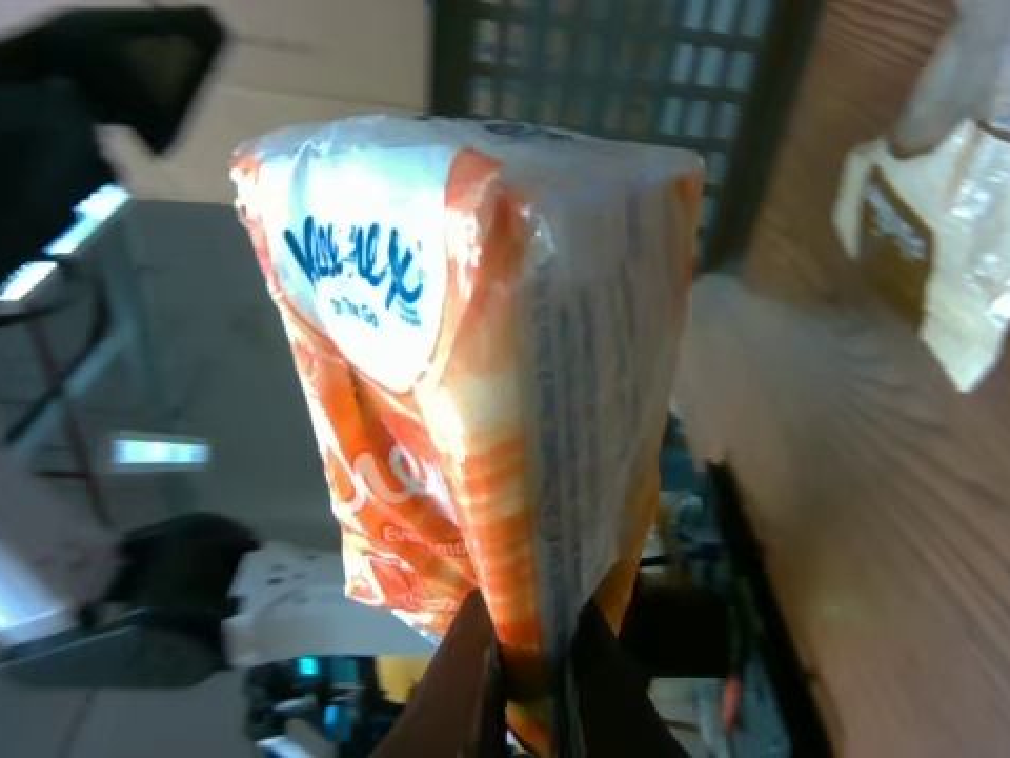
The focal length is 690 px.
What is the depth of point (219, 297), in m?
3.239
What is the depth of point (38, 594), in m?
0.379
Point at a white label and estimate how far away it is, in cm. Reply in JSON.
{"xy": [362, 234], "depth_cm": 6.8}
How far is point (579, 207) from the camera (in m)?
0.061
